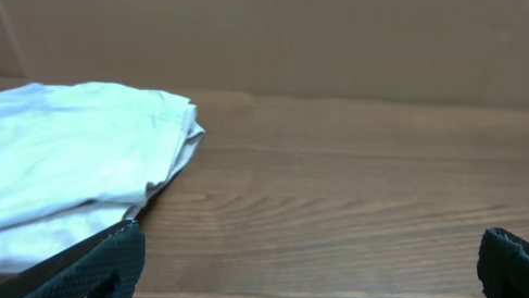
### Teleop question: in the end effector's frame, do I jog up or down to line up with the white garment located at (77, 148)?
down

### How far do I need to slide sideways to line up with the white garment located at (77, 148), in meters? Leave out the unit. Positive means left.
0.262

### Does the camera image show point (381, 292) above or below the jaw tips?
below

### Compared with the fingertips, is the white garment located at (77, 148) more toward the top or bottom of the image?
top

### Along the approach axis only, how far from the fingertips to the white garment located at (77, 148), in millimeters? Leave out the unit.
261

